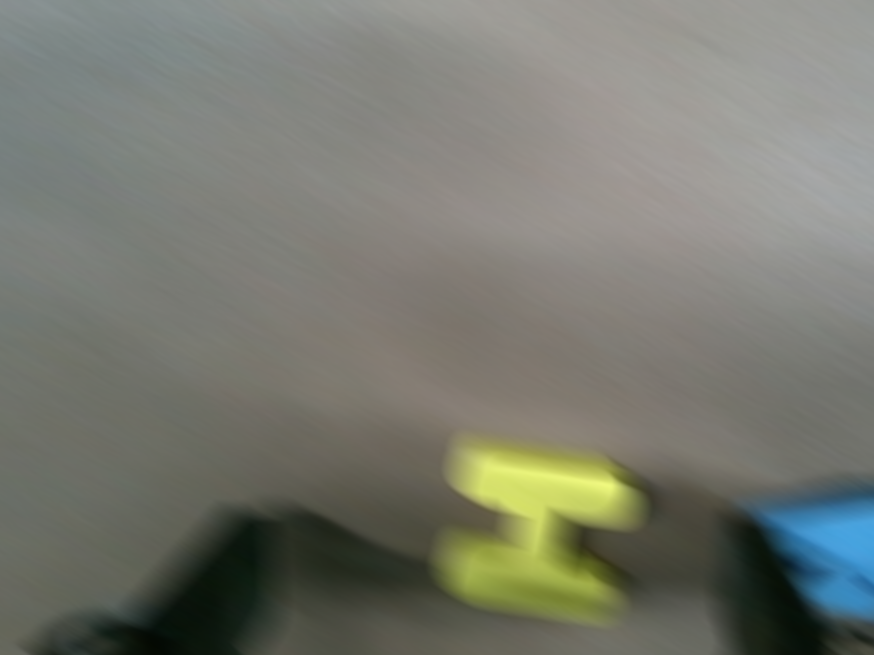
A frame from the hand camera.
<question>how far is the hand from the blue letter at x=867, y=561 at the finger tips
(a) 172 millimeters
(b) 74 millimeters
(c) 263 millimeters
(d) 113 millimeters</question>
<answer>(b) 74 millimeters</answer>
